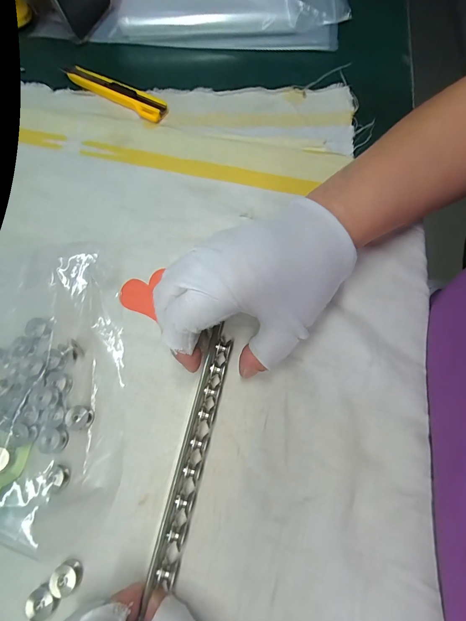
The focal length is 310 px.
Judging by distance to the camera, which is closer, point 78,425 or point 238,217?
point 78,425

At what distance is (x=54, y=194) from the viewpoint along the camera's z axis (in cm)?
27.2

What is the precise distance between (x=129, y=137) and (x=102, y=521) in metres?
0.31

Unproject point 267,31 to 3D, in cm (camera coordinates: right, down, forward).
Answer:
(3.7, -29.9, 33.4)

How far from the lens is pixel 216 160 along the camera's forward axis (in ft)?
0.93

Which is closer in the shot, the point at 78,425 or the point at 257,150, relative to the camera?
the point at 78,425

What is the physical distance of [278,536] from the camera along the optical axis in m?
0.18

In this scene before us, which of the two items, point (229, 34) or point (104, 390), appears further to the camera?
point (229, 34)

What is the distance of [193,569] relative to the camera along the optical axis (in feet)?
0.58

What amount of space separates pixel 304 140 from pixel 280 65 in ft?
0.39

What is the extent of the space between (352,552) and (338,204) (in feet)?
0.66

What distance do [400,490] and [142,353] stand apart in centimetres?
18.6

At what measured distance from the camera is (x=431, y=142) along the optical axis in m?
0.22

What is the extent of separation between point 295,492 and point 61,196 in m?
0.29

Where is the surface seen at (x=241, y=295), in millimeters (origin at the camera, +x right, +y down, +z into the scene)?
(4, -8, 171)

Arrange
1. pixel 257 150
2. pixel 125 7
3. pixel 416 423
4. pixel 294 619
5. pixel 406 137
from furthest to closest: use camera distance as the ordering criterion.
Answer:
pixel 125 7
pixel 257 150
pixel 406 137
pixel 416 423
pixel 294 619

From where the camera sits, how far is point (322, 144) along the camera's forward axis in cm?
28.4

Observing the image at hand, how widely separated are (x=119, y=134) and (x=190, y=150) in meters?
0.07

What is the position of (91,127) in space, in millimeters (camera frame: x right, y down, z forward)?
(-136, -176, 300)

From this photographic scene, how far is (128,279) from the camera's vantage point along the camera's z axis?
0.24 metres

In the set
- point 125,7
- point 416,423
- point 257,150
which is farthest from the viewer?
point 125,7

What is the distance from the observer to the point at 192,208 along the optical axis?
26.3 centimetres

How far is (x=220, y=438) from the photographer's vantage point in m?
0.20
